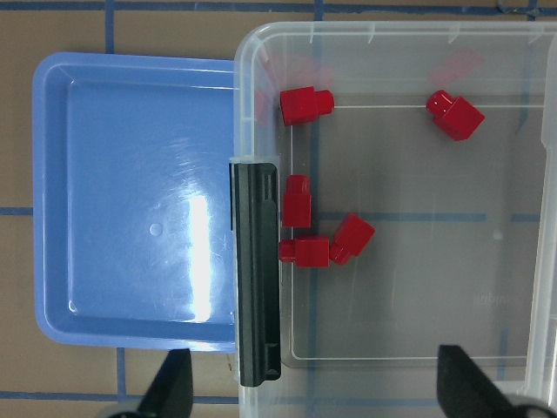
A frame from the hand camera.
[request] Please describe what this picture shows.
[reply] The picture shows, from above, a shallow blue tray beside a clear plastic bin holding small red block-like pieces, with a black bar on the bin's edge and dark gripper fingers at the bottom of the view.
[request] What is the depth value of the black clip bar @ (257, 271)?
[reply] About 30.5 cm.
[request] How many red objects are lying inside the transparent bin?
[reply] There are five red objects inside the transparent bin.
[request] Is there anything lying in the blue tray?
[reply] No, it is empty.
